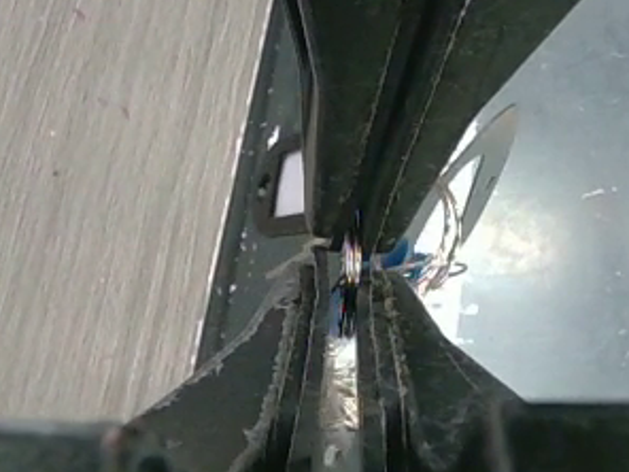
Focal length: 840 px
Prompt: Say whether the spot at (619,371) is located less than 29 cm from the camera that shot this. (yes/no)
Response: no

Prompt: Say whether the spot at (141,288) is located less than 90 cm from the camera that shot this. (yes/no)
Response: yes

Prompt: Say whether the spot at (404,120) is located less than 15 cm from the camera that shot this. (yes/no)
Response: yes

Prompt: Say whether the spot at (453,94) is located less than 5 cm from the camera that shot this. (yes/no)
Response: no

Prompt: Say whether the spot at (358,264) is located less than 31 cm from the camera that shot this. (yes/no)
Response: yes

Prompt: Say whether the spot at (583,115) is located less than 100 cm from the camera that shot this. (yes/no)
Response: yes

